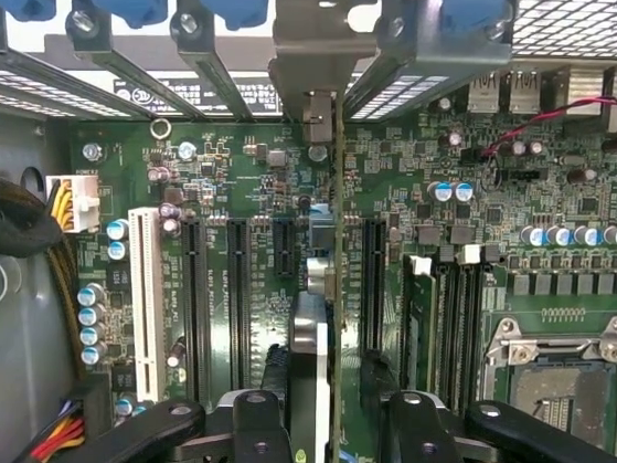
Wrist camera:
Report the point-to-point distance between the empty processor socket seen at (554,358) and the green motherboard seen at (230,180). Measure in cm. A rough figure will do. Write numbers in words.
Eighteen centimetres.
depth check: the spot at pixel (481,424) beyond the green motherboard seen at (230,180)?
No.
Compute the depth of the empty processor socket seen at (554,358) in camera coordinates. Measure in cm. A rough figure will do. Write numbers in words.
Twenty-one centimetres.
What depth would a depth sensor at the camera report for the spot at pixel (602,16)? Measure in cm. A rough figure will do. Write numbers in words.
Twelve centimetres.
Give me the range from the camera to the spot at pixel (197,181). Measure in cm. A rough figure will do. Write numbers in words.
Twenty centimetres.
please estimate depth for the spot at pixel (53,196)
Measure in cm. A rough figure will do. Write numbers in words.
Seventeen centimetres.
What distance is the spot at pixel (585,370) from the camera at? Measure in cm. A rough figure will do. Write numbers in words.
Twenty-one centimetres.
The spot at pixel (310,187) is how far from the camera? Measure in cm. A rough figure will do. Write numbers in words.
Twenty centimetres.
